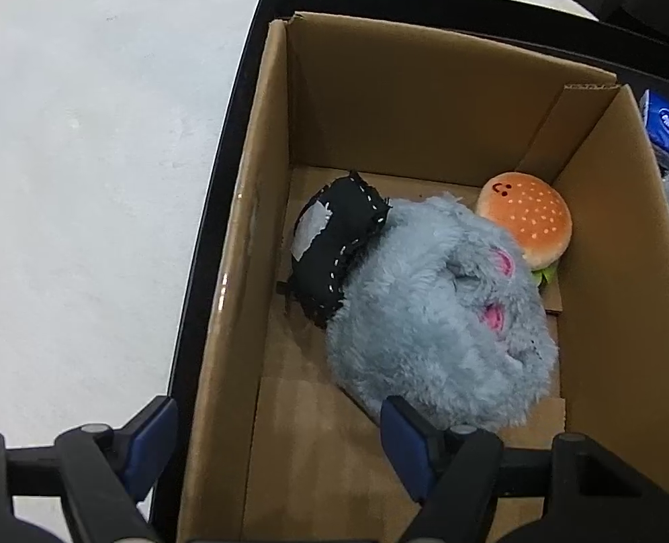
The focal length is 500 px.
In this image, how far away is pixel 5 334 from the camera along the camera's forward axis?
21.7 cm

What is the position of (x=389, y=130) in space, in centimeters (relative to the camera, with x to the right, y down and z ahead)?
(2.7, -6.6, 22.9)

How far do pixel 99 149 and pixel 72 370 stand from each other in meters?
0.136

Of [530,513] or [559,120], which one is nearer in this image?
[530,513]

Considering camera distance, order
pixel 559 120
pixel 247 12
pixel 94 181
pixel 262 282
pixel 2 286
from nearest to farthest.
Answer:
1. pixel 262 282
2. pixel 559 120
3. pixel 2 286
4. pixel 94 181
5. pixel 247 12

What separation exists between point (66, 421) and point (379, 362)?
14.9 centimetres

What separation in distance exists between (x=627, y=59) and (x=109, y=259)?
393mm

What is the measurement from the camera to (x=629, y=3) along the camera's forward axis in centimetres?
68.9

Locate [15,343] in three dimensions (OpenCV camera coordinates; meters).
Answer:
(-0.162, 0.036, 0.215)

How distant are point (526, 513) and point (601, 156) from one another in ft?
0.520

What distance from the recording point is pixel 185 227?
248 millimetres

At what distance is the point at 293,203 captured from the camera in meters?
0.247

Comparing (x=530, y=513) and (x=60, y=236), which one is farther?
(x=60, y=236)

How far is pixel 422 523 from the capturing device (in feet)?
0.219

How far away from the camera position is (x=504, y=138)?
224 millimetres

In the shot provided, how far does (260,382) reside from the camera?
8.19 inches

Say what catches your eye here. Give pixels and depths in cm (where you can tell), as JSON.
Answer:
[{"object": "small burger plush", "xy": [528, 225], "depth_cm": 21.0}, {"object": "black stitched pouch", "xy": [334, 248], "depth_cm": 19.0}, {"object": "cardboard box", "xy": [260, 215]}, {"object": "black tray", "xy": [219, 161], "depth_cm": 23.2}, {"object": "big fluffy grey plush", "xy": [441, 309], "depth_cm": 15.8}]

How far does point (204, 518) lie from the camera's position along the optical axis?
0.368 ft
